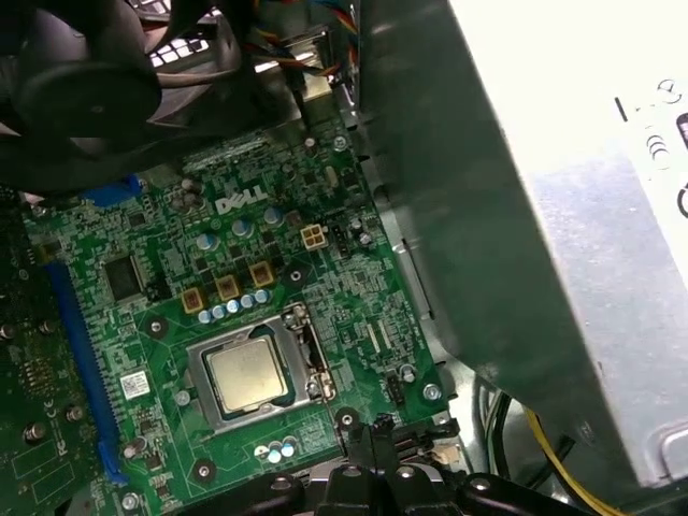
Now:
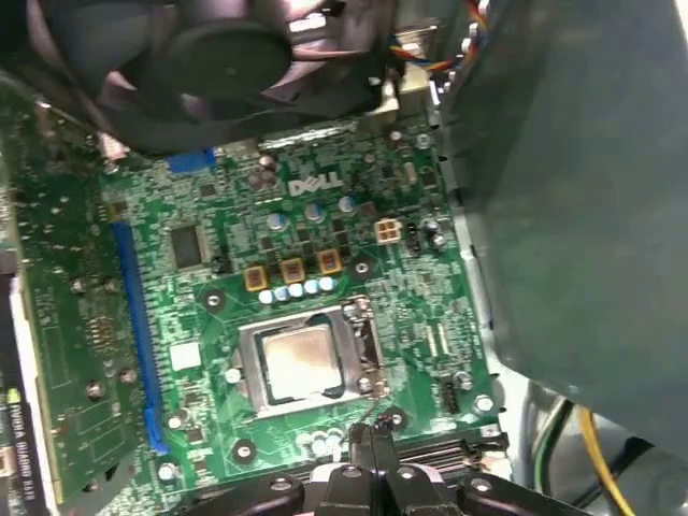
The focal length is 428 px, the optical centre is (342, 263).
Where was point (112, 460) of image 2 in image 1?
[59, 499]
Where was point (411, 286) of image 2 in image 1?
[346, 287]
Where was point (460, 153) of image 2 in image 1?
[380, 150]
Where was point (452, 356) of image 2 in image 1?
[395, 350]
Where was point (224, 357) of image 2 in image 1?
[173, 380]
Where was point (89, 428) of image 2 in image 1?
[29, 471]
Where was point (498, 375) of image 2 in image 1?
[444, 363]
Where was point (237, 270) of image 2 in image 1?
[175, 294]
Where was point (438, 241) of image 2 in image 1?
[363, 240]
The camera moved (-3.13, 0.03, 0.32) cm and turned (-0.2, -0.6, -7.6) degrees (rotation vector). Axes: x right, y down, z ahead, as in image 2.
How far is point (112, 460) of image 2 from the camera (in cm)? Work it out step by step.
Match in image 1: (59, 499)
Lens distortion: small
Corrected for the turn = (59, 499) rotated by (0.2, 0.6, 7.6) degrees = (38, 457)
Shift in x = 38 - 112 = -74 px
Pixels from centre = 38 - 342 = -304 px
Depth = (focal length * move right - pixels from centre * move ahead) / shift = (428 * (-3.13) - (-304) * 0.32) / (-74) = (-1339.64 - (-97.28)) / (-74) = -1242.36 / (-74) = 16.8 cm
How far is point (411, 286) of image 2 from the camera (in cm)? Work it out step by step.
Match in image 1: (346, 287)
Lens distortion: small
Corrected for the turn = (346, 287) rotated by (0.2, 0.6, 7.6) degrees = (347, 286)
Shift in x = 347 - 411 = -64 px
Pixels from centre = 347 - 342 = 5 px
Depth = (focal length * move right - pixels from centre * move ahead) / shift = (428 * (-3.13) - 5 * 0.32) / (-64) = (-1339.64 - 1.6) / (-64) = -1341.24 / (-64) = 21.0 cm
